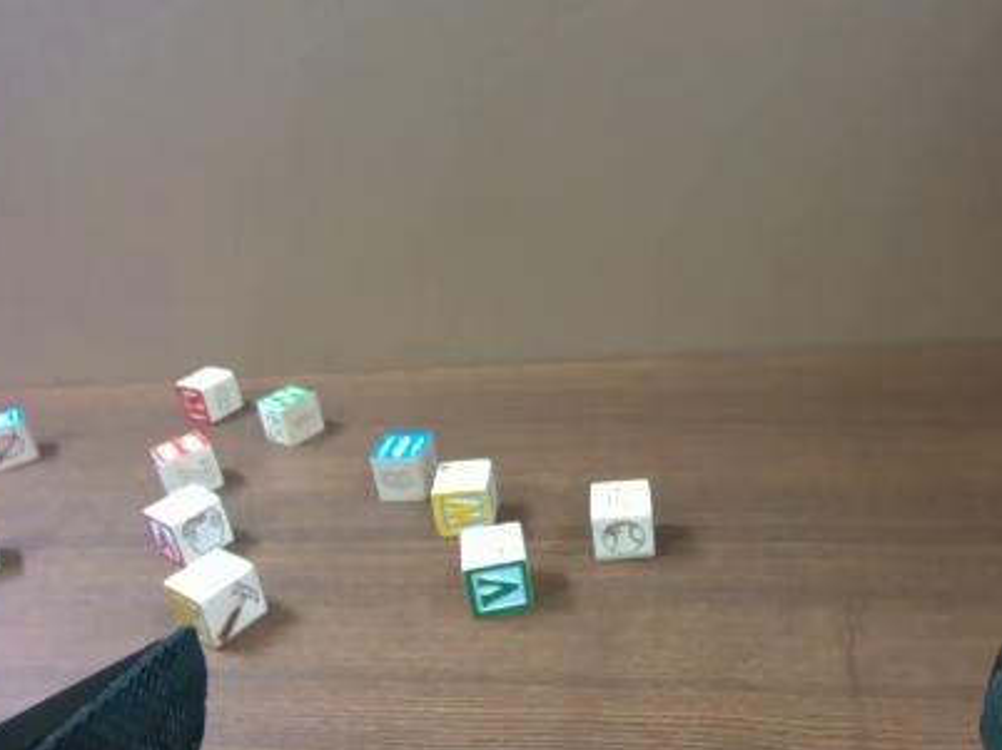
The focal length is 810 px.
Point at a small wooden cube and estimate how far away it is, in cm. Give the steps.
Location: (213, 589)
Endpoints: (177, 621), (255, 577)
Apparent size = sqrt((255 - 177)^2 + (621 - 577)^2) = 90 px
True size ≈ 4.1 cm
Depth = focal length * true size / apparent size = 810 * 4.1 / 90 = 36.9 cm
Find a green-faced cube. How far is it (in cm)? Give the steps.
Location: (494, 569)
Endpoints: (487, 527), (503, 613)
Apparent size = sqrt((503 - 487)^2 + (613 - 527)^2) = 87 px
True size ≈ 4.0 cm
Depth = focal length * true size / apparent size = 810 * 4.0 / 87 = 37.2 cm
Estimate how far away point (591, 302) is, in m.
0.616
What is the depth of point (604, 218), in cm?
58.5
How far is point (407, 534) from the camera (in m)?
0.442
